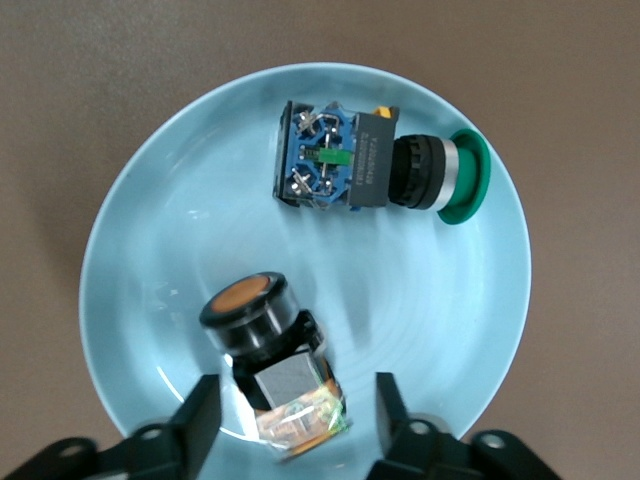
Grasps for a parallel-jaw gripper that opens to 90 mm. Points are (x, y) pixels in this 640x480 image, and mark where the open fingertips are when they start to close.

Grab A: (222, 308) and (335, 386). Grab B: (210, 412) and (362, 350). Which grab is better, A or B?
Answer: B

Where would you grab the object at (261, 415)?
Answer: [[213, 385], [344, 322]]

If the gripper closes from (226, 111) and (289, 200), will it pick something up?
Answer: No

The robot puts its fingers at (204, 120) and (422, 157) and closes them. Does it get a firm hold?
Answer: No

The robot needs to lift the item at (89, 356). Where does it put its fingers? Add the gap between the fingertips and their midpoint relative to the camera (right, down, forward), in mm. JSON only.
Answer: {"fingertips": [[186, 84], [313, 234]], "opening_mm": 73, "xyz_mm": [-27, -31, 149]}

